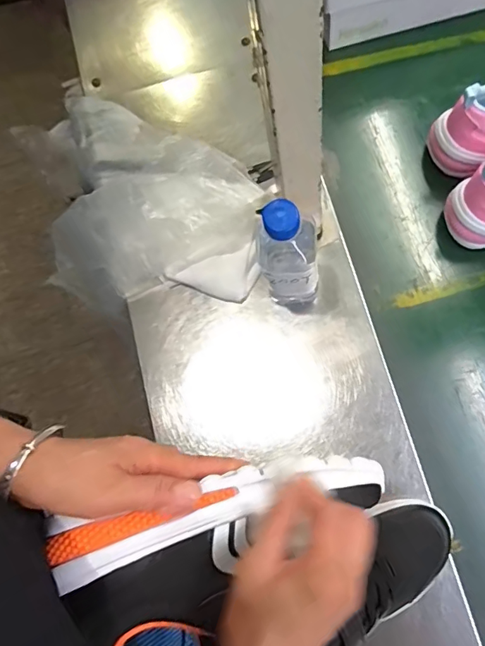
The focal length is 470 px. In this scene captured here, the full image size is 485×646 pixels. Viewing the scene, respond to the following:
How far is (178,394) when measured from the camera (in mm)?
546

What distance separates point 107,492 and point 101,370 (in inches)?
41.06

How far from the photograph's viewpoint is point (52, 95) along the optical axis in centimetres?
150.9

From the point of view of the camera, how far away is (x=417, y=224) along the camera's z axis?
22.52 inches

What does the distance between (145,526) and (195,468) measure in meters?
0.05

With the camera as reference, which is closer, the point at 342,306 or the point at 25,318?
the point at 342,306

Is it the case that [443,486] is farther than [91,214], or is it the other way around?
[91,214]

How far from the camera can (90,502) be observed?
0.29m

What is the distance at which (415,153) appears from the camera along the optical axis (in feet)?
1.97

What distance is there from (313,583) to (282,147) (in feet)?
1.04

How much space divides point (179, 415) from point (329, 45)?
52.6 cm

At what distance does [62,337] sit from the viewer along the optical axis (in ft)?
4.45

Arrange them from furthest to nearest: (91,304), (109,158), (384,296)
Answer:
(91,304)
(109,158)
(384,296)

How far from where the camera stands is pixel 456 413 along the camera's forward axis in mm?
500

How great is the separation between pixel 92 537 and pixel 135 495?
3.7 cm

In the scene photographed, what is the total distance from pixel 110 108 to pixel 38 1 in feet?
3.82

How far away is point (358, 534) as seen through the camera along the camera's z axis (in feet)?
0.88

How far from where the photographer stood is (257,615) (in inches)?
9.75

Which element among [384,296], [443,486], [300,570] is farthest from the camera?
[384,296]

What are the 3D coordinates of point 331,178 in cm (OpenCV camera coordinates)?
(12.0, -18.8, 60.5)

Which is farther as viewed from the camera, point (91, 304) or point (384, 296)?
point (91, 304)

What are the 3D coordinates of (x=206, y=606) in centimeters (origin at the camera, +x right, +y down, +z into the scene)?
(-2.0, 17.5, 29.3)

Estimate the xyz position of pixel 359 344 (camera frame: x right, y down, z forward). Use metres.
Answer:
(0.135, 0.025, 0.514)
